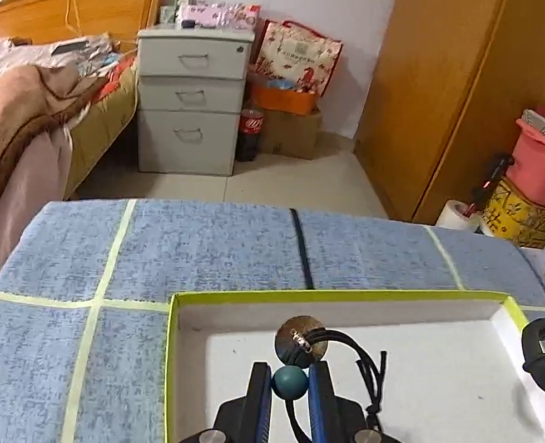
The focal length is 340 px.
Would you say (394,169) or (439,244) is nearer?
(439,244)

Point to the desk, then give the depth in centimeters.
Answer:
(70, 347), 17.9 centimeters

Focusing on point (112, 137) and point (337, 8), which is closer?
point (112, 137)

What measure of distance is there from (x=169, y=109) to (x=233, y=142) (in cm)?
28.1

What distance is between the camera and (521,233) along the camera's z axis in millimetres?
875

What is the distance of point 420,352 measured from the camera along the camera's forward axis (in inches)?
8.63

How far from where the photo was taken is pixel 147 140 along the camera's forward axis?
123.2 cm

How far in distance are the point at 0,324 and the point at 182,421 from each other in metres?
0.152

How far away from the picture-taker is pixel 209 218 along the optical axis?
11.95 inches

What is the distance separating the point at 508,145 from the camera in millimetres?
901

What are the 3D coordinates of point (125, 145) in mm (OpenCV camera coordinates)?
(-607, -335, 1321)

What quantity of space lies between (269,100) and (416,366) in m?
1.368

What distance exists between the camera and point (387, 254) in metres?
0.304

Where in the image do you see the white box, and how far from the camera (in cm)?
[449,296], 23.5 cm

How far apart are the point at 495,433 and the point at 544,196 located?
95.3 centimetres

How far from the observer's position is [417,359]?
0.699ft

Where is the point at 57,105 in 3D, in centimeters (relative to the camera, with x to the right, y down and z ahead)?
(-58.7, -34.9, 77.5)

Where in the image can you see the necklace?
(298, 347)

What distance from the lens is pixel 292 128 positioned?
1.510m

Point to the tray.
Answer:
(541,399)

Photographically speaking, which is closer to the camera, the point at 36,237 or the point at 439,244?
the point at 36,237
